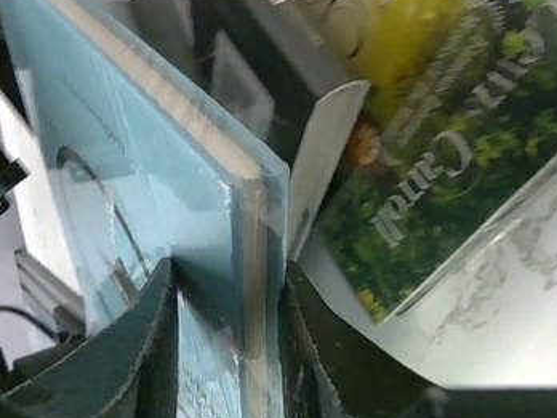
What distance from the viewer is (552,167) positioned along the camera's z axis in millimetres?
137

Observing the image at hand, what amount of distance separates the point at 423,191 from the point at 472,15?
0.047 m

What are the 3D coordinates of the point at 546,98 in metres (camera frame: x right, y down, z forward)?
(0.055, -0.023, 0.130)

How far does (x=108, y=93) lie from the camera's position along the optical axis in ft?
0.480

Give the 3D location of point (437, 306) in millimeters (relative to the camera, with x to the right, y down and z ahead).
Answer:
(48, 29, 193)

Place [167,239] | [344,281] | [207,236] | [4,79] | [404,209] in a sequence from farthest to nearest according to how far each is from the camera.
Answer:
[4,79] > [344,281] > [404,209] > [167,239] > [207,236]

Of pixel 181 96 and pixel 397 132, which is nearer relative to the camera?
pixel 181 96

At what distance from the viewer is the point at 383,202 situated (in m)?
0.179

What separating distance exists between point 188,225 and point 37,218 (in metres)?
0.560

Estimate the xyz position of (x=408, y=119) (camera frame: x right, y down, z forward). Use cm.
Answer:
(3.3, -2.3, 16.2)

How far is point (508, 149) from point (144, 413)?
99mm

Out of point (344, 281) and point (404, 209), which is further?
point (344, 281)

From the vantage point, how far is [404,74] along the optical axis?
0.159 meters

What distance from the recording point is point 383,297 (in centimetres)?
19.1

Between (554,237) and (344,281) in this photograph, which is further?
(344,281)

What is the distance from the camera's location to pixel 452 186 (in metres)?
0.157

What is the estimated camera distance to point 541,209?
0.509ft

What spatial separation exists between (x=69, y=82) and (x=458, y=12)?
102mm

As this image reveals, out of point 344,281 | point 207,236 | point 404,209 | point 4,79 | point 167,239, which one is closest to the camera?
point 207,236

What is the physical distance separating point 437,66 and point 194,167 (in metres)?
0.068

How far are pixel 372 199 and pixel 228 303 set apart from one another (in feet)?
0.222

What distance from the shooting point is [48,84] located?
0.189 metres

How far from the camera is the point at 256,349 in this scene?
0.450 feet
